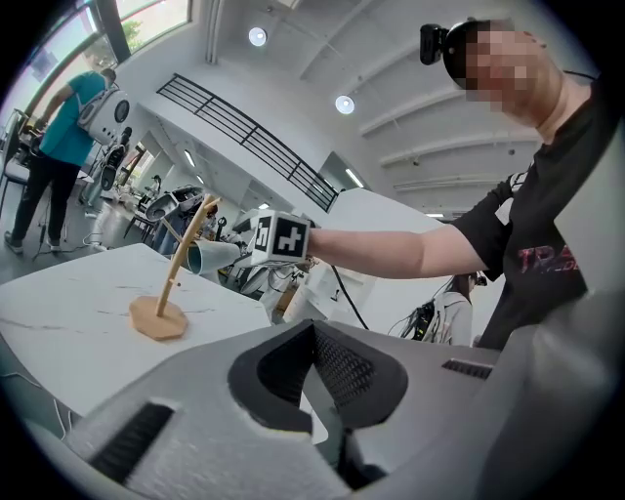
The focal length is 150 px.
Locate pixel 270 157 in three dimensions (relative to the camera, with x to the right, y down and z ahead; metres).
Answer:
(-1.073, -2.289, 3.312)

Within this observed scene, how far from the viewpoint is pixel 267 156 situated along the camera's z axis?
3.281 metres

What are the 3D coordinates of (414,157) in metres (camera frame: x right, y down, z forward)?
(3.313, -2.953, 3.797)

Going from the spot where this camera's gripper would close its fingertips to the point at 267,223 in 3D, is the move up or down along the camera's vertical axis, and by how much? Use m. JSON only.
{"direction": "up", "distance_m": 0.090}

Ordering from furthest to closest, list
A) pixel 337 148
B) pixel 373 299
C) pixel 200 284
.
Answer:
1. pixel 337 148
2. pixel 373 299
3. pixel 200 284

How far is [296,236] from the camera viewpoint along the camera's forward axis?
0.717ft

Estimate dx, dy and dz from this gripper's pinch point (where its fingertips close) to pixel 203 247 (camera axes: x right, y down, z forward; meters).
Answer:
(-0.247, -0.055, 0.172)

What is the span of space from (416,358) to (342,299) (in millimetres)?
2522

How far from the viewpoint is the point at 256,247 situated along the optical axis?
22.9 centimetres

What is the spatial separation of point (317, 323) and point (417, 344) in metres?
0.065

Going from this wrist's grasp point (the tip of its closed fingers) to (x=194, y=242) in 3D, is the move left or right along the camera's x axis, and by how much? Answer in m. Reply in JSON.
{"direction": "left", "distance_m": 0.277}

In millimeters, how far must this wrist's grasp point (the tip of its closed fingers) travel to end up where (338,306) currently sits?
2416

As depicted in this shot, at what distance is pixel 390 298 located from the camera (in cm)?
188.6

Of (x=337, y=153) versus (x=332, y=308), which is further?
(x=337, y=153)

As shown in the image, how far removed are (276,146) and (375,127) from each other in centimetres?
300.1

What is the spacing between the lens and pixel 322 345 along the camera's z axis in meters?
0.087

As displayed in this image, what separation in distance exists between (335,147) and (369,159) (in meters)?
1.412

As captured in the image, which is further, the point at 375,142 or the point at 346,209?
the point at 375,142

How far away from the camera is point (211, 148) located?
265.5cm

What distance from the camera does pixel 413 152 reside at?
140.84 inches

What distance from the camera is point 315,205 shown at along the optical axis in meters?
4.135

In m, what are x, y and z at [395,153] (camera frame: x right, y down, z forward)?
(2.788, -3.168, 4.064)

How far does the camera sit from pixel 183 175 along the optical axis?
401.4 centimetres

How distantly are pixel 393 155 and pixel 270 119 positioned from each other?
157.03 inches

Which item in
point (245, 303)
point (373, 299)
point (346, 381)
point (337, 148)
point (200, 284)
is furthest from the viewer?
point (337, 148)

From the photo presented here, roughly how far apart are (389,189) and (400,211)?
3596mm

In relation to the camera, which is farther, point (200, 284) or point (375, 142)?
point (375, 142)
